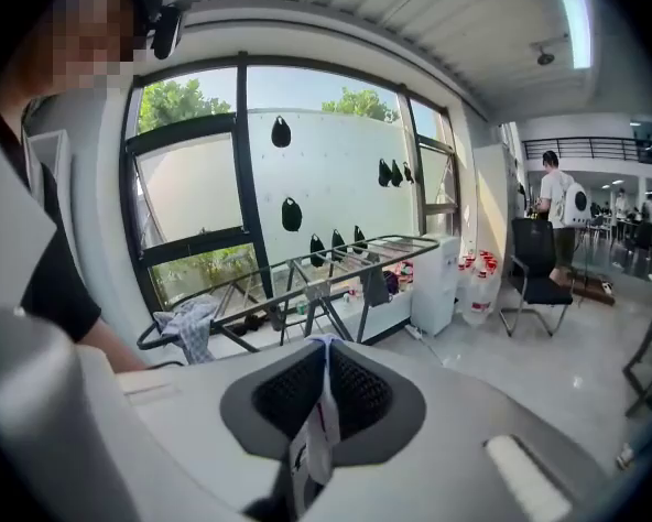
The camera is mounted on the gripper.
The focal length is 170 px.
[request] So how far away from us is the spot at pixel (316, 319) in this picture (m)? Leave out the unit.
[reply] 1.171
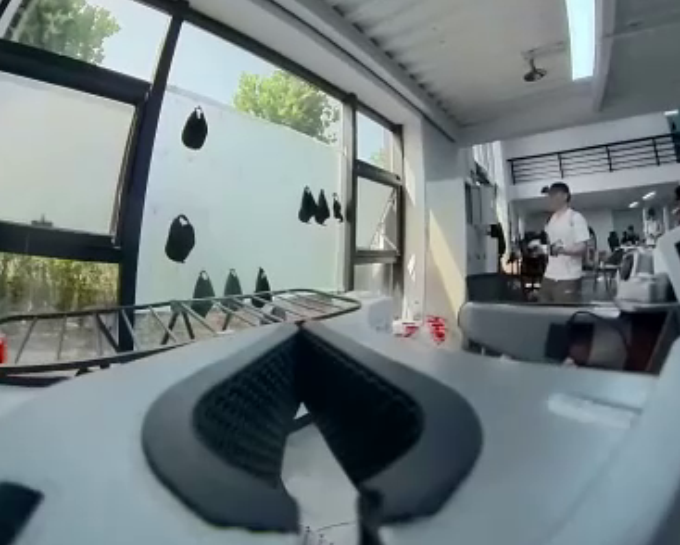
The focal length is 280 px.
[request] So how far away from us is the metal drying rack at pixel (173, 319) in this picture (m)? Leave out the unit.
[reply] 1.046
